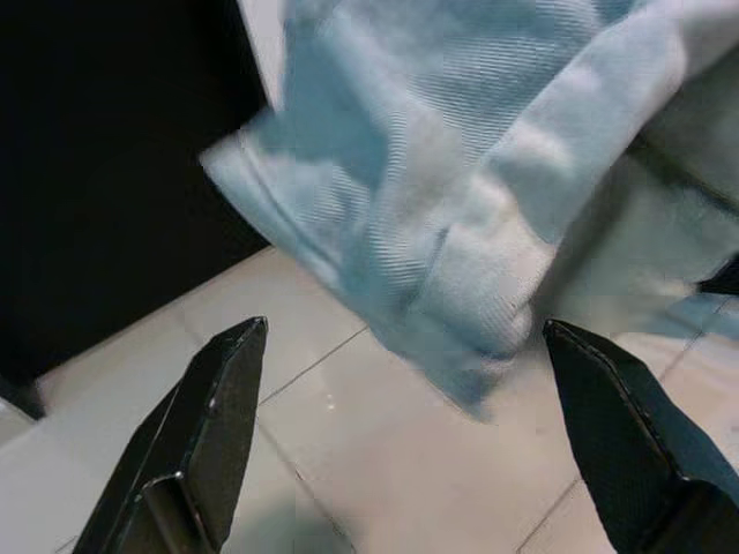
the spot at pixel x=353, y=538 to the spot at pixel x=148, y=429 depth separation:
72 cm
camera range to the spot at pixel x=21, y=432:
98 cm
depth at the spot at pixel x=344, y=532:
80 cm
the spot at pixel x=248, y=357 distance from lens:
10 cm
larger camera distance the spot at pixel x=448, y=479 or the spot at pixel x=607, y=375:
the spot at pixel x=448, y=479
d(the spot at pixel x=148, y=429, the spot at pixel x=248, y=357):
3 cm
